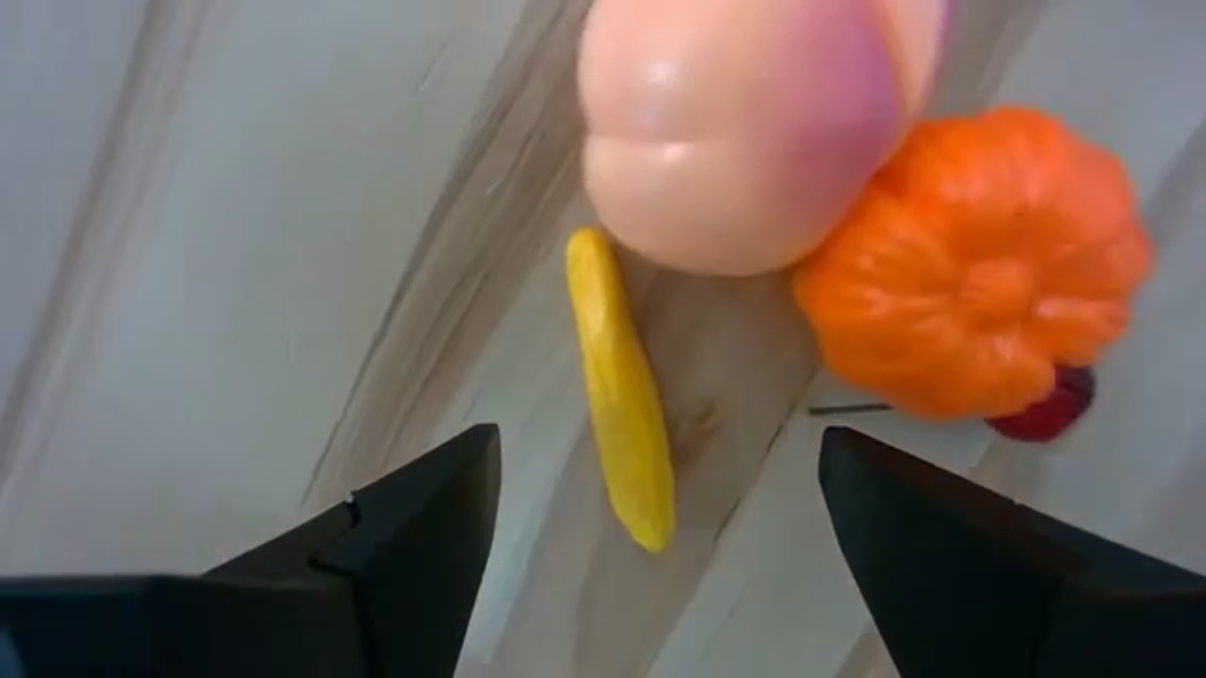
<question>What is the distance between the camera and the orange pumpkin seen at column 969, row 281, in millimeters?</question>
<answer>around 90mm</answer>
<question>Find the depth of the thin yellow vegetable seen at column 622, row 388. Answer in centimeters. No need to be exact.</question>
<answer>around 12cm</answer>
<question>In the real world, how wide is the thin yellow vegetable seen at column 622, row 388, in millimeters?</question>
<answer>around 13mm</answer>
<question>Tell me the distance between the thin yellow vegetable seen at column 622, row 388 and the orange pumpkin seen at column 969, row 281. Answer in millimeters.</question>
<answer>around 59mm</answer>
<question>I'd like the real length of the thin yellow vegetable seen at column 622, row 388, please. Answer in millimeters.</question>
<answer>around 67mm</answer>
